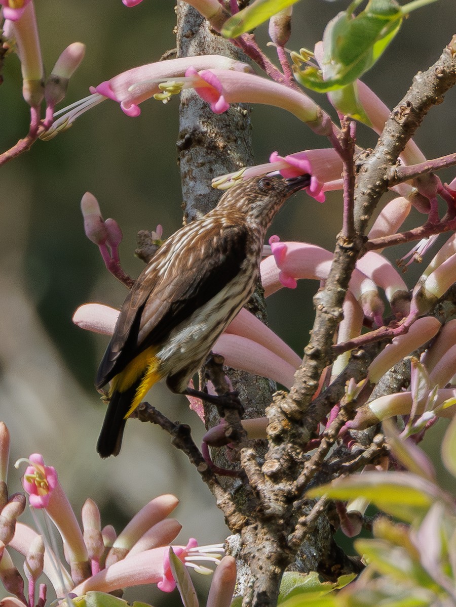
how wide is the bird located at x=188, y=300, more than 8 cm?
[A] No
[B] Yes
A

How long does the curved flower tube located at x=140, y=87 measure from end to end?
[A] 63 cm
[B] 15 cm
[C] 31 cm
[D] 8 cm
D

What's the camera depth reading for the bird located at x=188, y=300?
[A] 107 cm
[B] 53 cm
B

